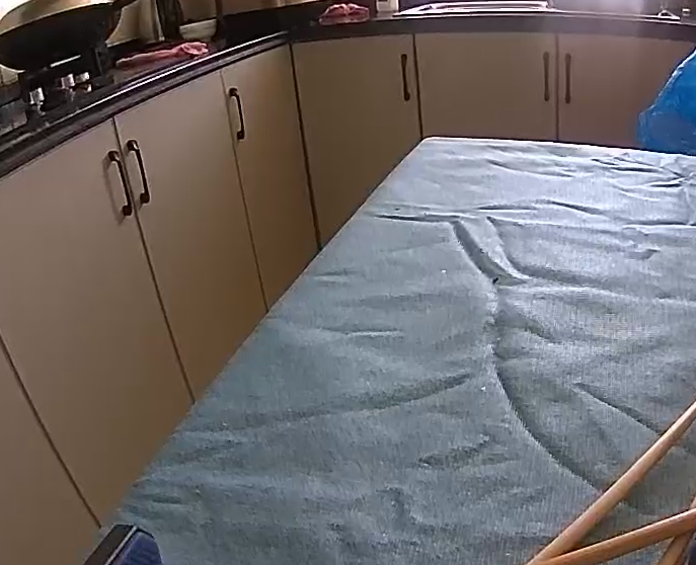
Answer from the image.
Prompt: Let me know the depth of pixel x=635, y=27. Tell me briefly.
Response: The range from the camera to pixel x=635, y=27 is 1.33 meters.

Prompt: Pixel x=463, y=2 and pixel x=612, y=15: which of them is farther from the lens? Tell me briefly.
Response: Of the pair pixel x=463, y=2 and pixel x=612, y=15, the one farther out is pixel x=463, y=2.

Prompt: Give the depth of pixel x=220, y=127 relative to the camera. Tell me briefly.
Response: The distance from the camera to pixel x=220, y=127 is 1.40 meters.

